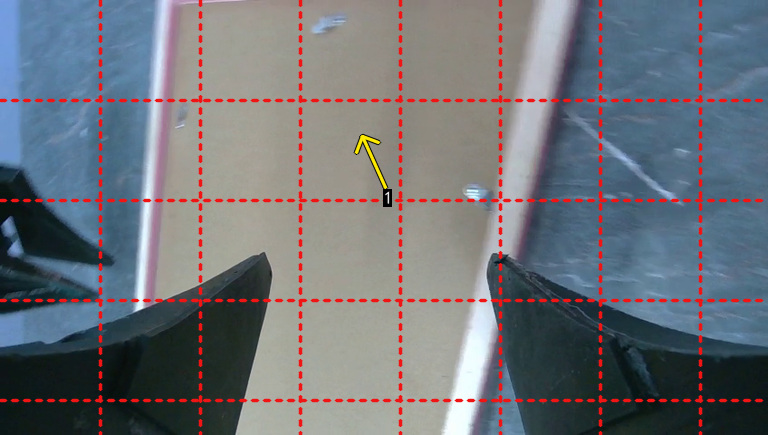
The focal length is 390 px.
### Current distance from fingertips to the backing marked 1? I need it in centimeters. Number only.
13.6

